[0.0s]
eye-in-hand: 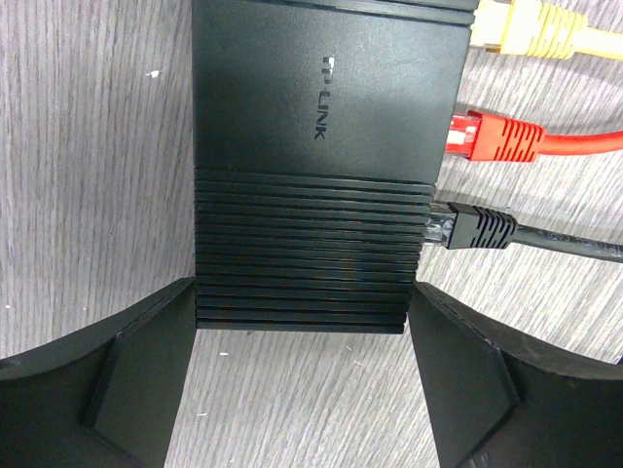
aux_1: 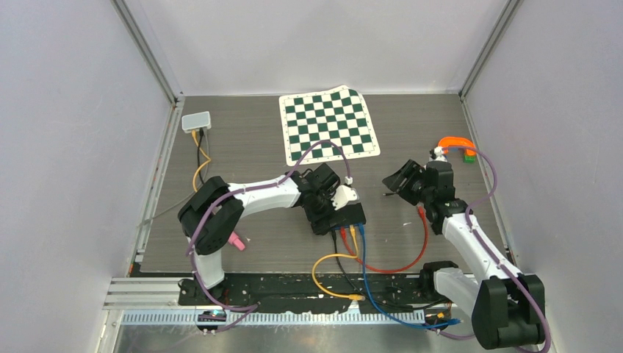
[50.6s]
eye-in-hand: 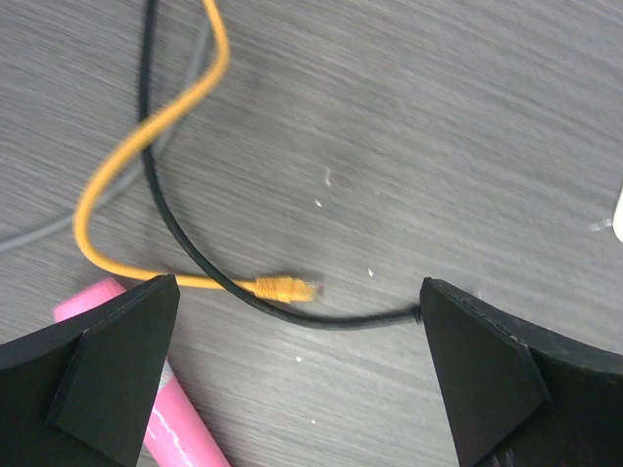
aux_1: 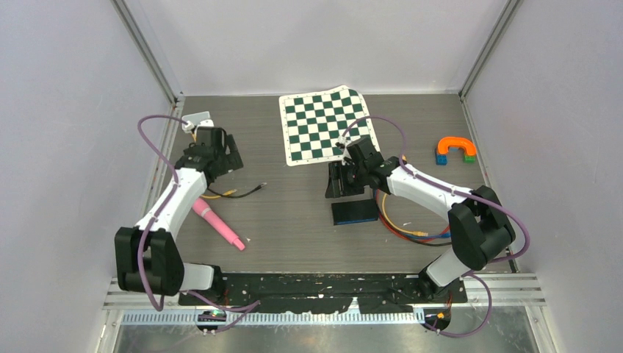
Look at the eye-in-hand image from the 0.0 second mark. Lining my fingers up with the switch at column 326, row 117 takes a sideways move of 0.8cm to the right.
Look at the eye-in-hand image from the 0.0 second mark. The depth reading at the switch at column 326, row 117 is 10.7cm.
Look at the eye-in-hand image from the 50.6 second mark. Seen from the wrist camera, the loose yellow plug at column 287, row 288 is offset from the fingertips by 0.7cm to the left.
